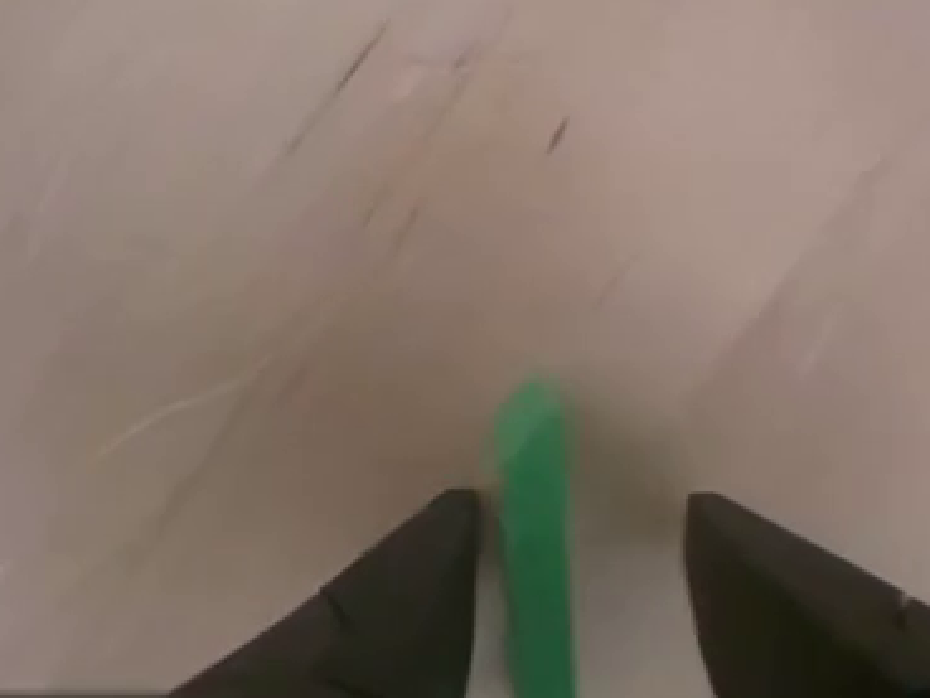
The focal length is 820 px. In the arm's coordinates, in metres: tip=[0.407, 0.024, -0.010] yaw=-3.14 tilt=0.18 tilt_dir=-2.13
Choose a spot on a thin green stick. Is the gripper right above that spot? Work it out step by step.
Thin green stick: pixel (535, 578)
Where the gripper would land: (566, 534)
Gap right in the image ≈ -0.005 m
Gap up in the image ≈ -0.003 m
Image right, in the arm's axes = (cos(yaw), sin(yaw)) = (cos(-3.14), sin(-3.14)) = (-1.000, -0.002)
Image up, in the arm's axes = (-sin(yaw), cos(yaw)) = (0.002, -1.000)
Move = gap right × image right + gap up × image up = -0.005 × (-1.000, -0.002) + (-0.003) × (0.002, -1.000) = (0.005, 0.003) m
Goal = tip + move = (0.407, 0.024) + (0.005, 0.003) = (0.412, 0.027) m
Length of the move = √(0.005² + 0.003²) = 0.006 m
Lined up (within 0.02 m)? 0.006 < 0.02, so yes
